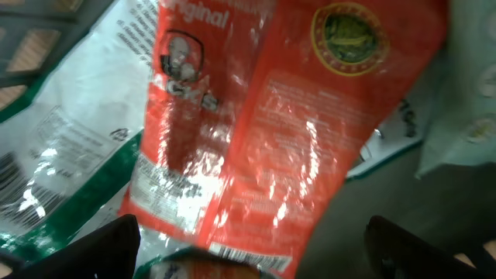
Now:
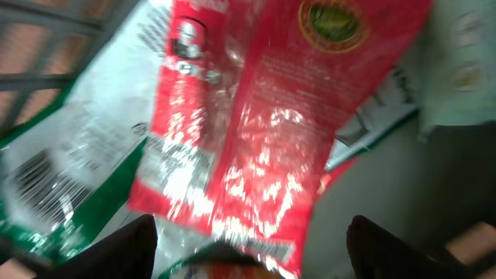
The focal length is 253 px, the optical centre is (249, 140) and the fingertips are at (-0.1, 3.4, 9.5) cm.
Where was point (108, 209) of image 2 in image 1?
[85, 213]
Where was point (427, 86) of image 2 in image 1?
[433, 125]
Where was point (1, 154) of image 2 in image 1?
out of view
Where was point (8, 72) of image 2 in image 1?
out of view
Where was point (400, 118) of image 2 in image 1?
[398, 150]
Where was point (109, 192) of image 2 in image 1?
[86, 198]
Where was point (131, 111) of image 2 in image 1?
[109, 117]
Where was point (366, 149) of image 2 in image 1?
[352, 179]
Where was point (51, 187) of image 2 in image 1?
[21, 193]
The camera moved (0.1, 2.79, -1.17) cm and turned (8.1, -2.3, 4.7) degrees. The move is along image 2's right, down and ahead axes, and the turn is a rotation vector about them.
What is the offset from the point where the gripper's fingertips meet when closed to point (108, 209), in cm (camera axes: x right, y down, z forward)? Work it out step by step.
In image 1: (85, 213)
Lens distortion: small
Without the rotation = (85, 213) rotated by (-8.1, 2.3, -4.7) degrees = (99, 265)
Shift in y = 265 − 209 = 56 px
Pixels from centre = 265 − 140 = 125 px
Depth = (focal length × move down − pixels from centre × move ahead) / shift = (253 × 2.79 − 125 × (-1.17)) / 56 = (705.87 − (-146.25)) / 56 = 852.12 / 56 = 15.2 cm
Right of the camera = (x − centre x) × depth / focal length = (108 − 249) × 15.2 / 253 = -8.5 cm
Down from the camera = (y − centre y) × depth / focal length = (209 − 140) × 15.2 / 253 = 4.1 cm
From the fingertips = (right, down, depth) − fingertips = (-8.5, 4.1, 15.2) − (-0.1, 3.4, 9.5) = (-8.4, 0.7, 5.7) cm
Is that point where the fingertips would close? no
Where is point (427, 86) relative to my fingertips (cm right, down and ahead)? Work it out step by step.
In image 1: (433, 125)
Lens distortion: small
Without the rotation = (433, 125) rotated by (-8.1, 2.3, -4.7) degrees = (448, 145)
Shift in y = 145 − 86 = 59 px
Pixels from centre = 145 − 140 = 5 px
Depth = (focal length × move down − pixels from centre × move ahead) / shift = (253 × 2.79 − 5 × (-1.17)) / 59 = (705.87 − (-5.85)) / 59 = 711.72 / 59 = 12.1 cm
Right of the camera = (x − centre x) × depth / focal length = (427 − 249) × 12.1 / 253 = 8.5 cm
Down from the camera = (y − centre y) × depth / focal length = (86 − 140) × 12.1 / 253 = -2.6 cm
From the fingertips = (right, down, depth) − fingertips = (8.5, -2.6, 12.1) − (-0.1, 3.4, 9.5) = (8.6, -6.0, 2.6) cm
Is that point where the fingertips would close? no
